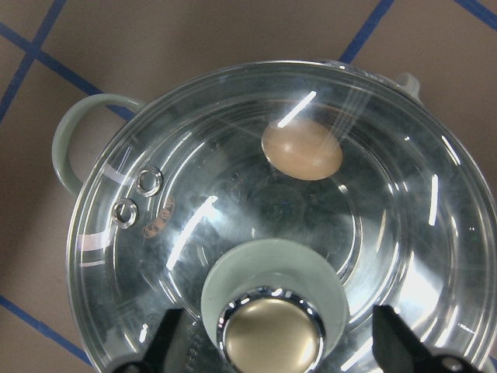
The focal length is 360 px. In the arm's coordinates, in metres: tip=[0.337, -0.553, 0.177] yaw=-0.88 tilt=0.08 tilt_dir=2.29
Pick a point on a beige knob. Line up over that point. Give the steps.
Beige knob: pixel (272, 337)
Spot straight below the gripper: (277, 319)
Error right in the picture: about -0.001 m
Error up in the picture: about 0.003 m
Picture right, in the arm's axes = (cos(yaw), sin(yaw)) = (cos(-0.88), sin(-0.88)) = (0.637, -0.771)
Picture up, in the arm's axes = (-sin(yaw), cos(yaw)) = (0.771, 0.637)
Move = error right * picture right + error up * picture up = -0.001 * (0.637, -0.771) + 0.003 * (0.771, 0.637) = (0.002, 0.003) m
Goal = tip + move = (0.337, -0.553) + (0.002, 0.003) = (0.339, -0.550) m
Distance to move = sqrt(0.002^2 + 0.003^2) = 0.004 m
Lined up before the move (within 0.02 m)? 0.004 < 0.02, so yes
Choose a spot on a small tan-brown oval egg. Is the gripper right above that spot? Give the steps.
Small tan-brown oval egg: pixel (300, 148)
Spot straight below the gripper: (277, 319)
Error right in the picture: about 0.015 m
Error up in the picture: about 0.076 m
Picture right, in the arm's axes = (cos(yaw), sin(yaw)) = (cos(-0.88), sin(-0.88)) = (0.637, -0.771)
Picture up, in the arm's axes = (-sin(yaw), cos(yaw)) = (0.771, 0.637)
Move = error right * picture right + error up * picture up = 0.015 * (0.637, -0.771) + 0.076 * (0.771, 0.637) = (0.068, 0.037) m
Goal = tip + move = (0.337, -0.553) + (0.068, 0.037) = (0.405, -0.516) m
Distance to move = sqrt(0.068^2 + 0.037^2) = 0.077 m
Lined up (within 0.02 m)? 0.077 >= 0.02, so no
